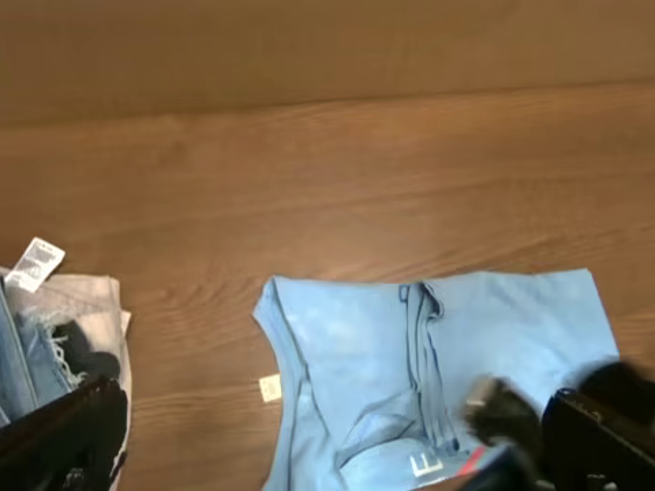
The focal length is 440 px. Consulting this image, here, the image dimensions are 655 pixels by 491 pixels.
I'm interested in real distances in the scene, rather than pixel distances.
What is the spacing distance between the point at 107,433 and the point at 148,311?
47.3 cm

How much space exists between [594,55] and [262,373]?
678mm

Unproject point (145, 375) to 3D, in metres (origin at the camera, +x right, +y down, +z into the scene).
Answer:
(-0.206, 0.148, 0.504)

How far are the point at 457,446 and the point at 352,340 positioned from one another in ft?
0.564

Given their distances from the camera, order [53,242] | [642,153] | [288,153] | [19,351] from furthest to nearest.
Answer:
[642,153]
[288,153]
[53,242]
[19,351]

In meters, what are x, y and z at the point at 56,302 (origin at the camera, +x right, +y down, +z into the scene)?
(-0.303, 0.063, 0.499)

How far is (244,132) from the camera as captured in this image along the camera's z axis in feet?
2.067

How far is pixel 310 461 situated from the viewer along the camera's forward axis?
0.489 metres

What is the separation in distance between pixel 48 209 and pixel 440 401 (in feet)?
1.769

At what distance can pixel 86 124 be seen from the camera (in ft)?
1.996

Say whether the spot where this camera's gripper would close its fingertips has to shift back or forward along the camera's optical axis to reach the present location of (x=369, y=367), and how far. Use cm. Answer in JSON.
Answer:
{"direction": "forward", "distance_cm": 43.5}

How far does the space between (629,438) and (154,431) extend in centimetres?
50.9

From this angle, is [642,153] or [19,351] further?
[642,153]

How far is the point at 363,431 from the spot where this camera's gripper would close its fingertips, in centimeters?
45.0

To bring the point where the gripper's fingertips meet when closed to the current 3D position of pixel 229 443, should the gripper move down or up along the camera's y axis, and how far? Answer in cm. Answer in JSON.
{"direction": "down", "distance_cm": 18.5}

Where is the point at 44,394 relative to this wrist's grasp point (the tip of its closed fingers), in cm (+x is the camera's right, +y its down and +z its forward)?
(-25.7, 10.1, 30.6)

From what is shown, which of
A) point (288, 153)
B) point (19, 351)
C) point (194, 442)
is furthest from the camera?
point (288, 153)

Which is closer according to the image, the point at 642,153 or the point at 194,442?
the point at 194,442

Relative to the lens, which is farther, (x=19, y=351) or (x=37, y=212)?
(x=37, y=212)

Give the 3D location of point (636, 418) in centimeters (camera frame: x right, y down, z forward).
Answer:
(16.6, 9.3, 23.1)

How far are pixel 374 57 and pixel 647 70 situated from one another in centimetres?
49.5

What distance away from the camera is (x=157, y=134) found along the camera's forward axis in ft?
2.015

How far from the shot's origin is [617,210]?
0.652m

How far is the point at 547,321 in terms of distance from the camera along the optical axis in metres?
0.578

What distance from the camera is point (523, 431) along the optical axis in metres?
0.316

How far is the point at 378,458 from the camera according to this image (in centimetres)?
49.7

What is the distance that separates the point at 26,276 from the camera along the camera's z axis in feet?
1.663
